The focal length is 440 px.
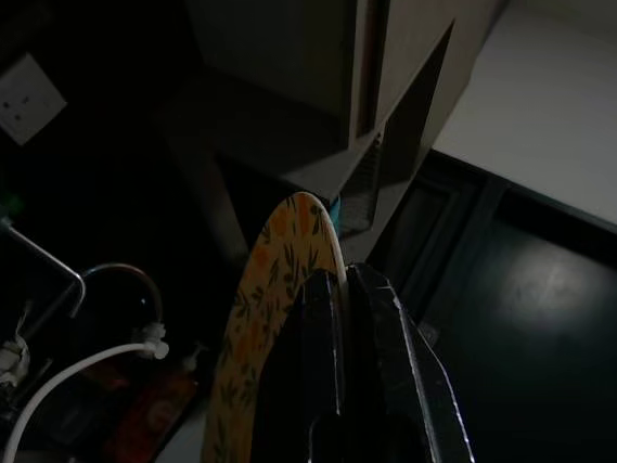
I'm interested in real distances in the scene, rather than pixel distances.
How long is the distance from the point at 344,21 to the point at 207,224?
0.547 m

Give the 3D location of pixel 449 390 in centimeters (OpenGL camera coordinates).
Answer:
(2.2, -2.5, -7.0)

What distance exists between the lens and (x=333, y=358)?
74 millimetres

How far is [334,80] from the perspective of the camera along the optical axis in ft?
1.971

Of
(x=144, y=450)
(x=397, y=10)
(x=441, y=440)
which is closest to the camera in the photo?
(x=441, y=440)

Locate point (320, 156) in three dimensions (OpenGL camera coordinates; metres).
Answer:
(0.019, 0.113, -0.654)

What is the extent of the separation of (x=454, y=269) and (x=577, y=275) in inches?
12.75

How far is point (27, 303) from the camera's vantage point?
0.631 meters

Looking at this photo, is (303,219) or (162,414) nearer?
(303,219)

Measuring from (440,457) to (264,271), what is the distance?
140 millimetres

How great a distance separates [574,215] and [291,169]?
2.951ft

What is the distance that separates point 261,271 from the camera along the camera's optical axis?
0.200 meters

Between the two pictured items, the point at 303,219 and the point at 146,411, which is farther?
the point at 146,411

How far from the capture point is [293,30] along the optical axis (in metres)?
0.552

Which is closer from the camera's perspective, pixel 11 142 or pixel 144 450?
pixel 11 142

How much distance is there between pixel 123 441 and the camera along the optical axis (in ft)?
2.840

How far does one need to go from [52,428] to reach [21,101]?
1.892 ft

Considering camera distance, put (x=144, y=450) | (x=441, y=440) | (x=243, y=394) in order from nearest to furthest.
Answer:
(x=441, y=440)
(x=243, y=394)
(x=144, y=450)

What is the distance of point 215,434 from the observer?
21.4cm

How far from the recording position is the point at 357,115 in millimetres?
617

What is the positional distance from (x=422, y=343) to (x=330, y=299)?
19 millimetres

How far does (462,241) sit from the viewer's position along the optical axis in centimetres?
118.4

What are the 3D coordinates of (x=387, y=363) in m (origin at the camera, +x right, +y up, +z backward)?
(0.013, -0.021, -0.072)
